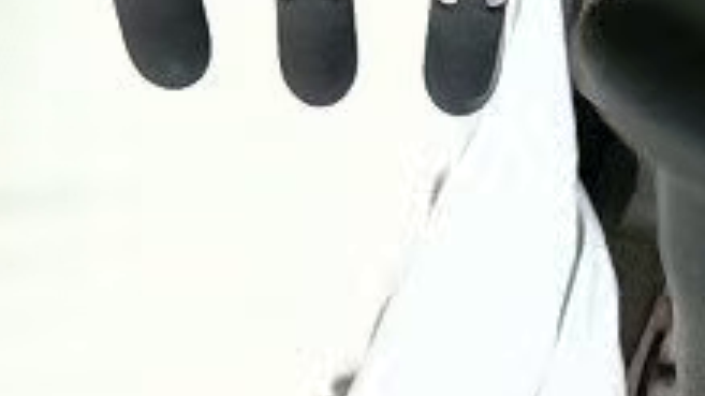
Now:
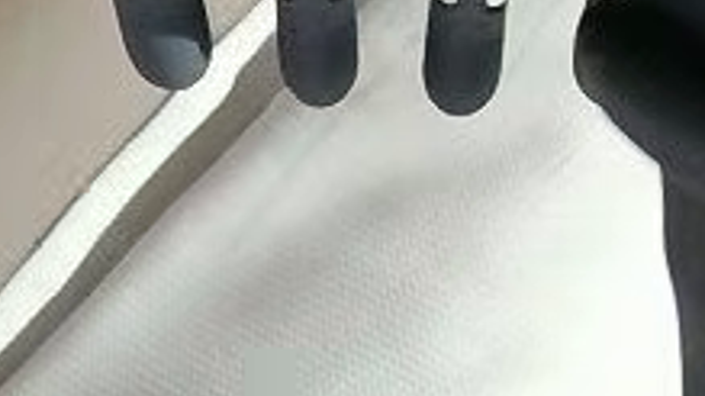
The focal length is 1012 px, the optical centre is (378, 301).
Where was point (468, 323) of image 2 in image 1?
out of view
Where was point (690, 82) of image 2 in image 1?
on the gripper
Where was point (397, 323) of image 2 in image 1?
out of view
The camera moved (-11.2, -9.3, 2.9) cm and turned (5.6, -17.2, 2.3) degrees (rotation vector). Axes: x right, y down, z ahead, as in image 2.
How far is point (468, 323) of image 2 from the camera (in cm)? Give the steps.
Same point in image 1: out of view, so can't triangulate
Depth by eye ≈ 35.3 cm
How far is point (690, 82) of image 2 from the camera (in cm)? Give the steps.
Same point in image 1: it moves with the camera, so can't triangulate
Depth by eye ≈ 6.2 cm
